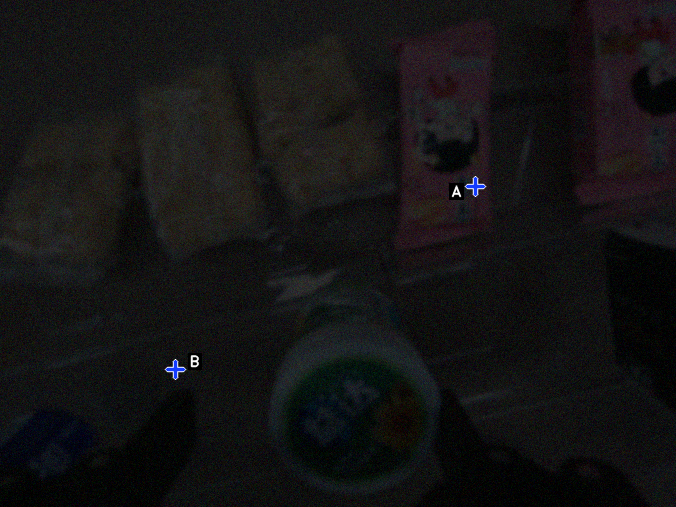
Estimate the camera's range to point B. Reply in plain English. The depth is 301 mm.
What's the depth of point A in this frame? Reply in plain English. Its depth is about 220 mm.
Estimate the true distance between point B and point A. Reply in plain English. roughly 245 mm
